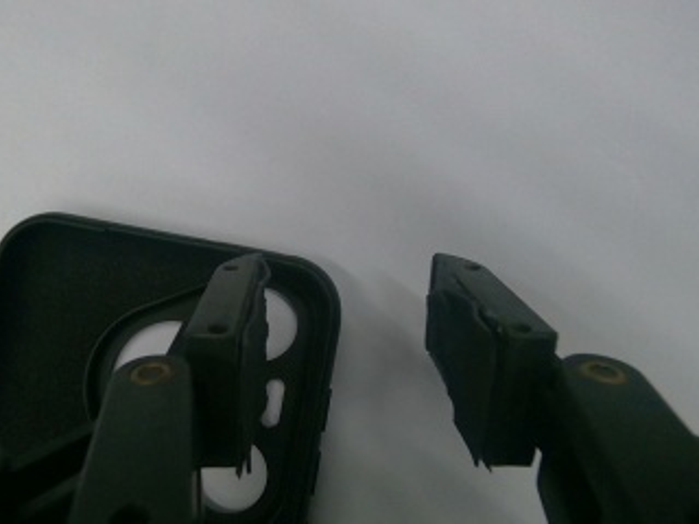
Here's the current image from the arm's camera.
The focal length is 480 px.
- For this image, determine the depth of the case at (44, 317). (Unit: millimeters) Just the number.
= 107
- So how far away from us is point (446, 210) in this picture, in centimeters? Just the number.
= 12.4
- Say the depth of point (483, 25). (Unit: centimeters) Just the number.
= 13.4
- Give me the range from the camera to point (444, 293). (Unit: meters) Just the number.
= 0.091
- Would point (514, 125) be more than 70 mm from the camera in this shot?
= yep
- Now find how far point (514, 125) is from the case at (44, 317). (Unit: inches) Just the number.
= 5.1
